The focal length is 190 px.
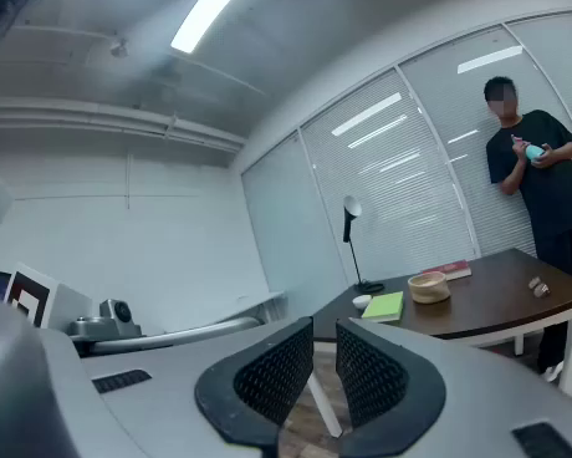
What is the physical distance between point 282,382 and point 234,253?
223.6 cm

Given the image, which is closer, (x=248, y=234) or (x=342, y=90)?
(x=342, y=90)

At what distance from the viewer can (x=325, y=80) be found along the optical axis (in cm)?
155.9

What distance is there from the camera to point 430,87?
92.9 centimetres

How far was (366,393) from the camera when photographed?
65 millimetres

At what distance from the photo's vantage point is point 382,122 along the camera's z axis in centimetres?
123.3

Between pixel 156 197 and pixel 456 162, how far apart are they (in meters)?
2.787

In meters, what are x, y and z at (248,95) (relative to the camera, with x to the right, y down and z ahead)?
(-0.585, -1.815, 2.279)

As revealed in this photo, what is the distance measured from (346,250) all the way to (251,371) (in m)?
1.581

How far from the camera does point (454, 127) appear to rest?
0.869 metres

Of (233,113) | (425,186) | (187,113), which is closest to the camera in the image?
(425,186)

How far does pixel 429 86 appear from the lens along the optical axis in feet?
3.064

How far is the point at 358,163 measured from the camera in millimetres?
1409

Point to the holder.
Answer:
[429, 285]

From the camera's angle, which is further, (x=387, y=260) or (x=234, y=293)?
(x=234, y=293)

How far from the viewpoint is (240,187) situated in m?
2.525

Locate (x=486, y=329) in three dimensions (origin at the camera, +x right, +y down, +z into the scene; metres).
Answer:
(0.518, 0.281, 0.287)

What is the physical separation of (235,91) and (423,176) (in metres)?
2.461
